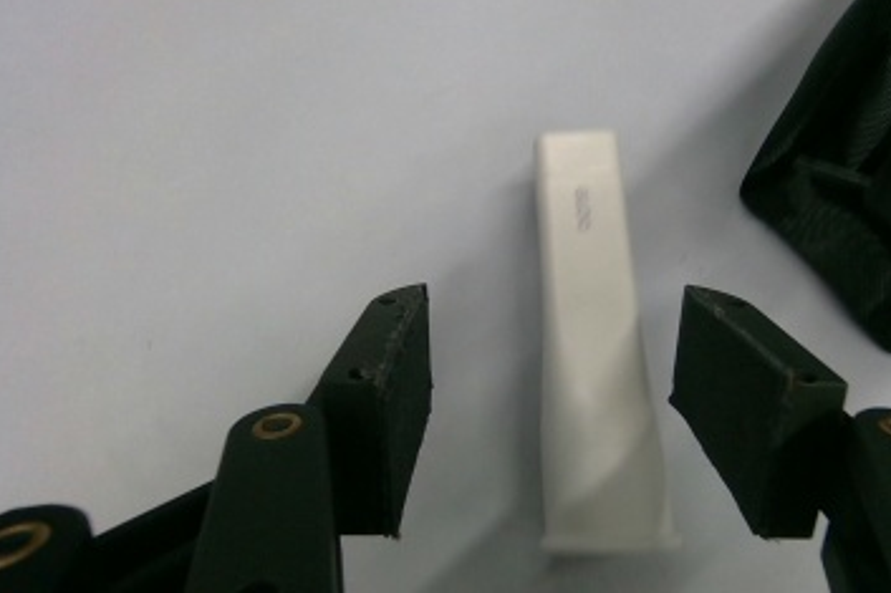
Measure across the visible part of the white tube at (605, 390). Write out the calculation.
True size ≈ 8.9 cm
Opposite edges: (599, 132), (609, 550)
Apparent size = √((609 − 599)² + (550 − 132)²) = 418 px
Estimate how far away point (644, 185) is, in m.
0.145
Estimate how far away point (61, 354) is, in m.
0.137
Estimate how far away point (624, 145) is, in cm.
14.9
